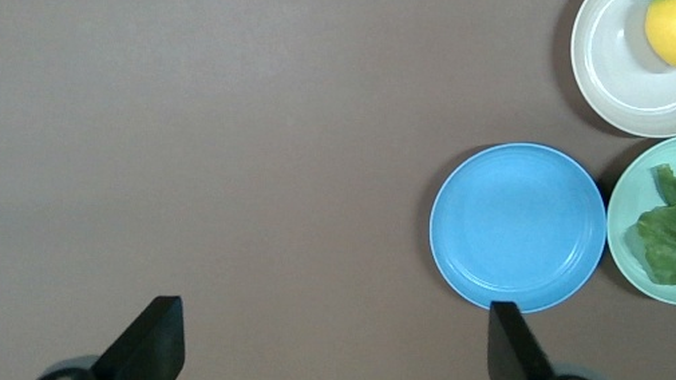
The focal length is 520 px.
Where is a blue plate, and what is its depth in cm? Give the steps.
Location: (518, 214)
Opposite edges: (431, 227), (605, 227)
Size in the image = 605 - 431 = 174 px
Physical size ~ 19.6 cm
Distance from the camera = focal length * physical size / size in the image = 520 * 19.6 / 174 = 58.6 cm
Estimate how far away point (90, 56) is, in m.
0.60
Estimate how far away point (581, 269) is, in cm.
59.2
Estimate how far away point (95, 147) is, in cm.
61.4
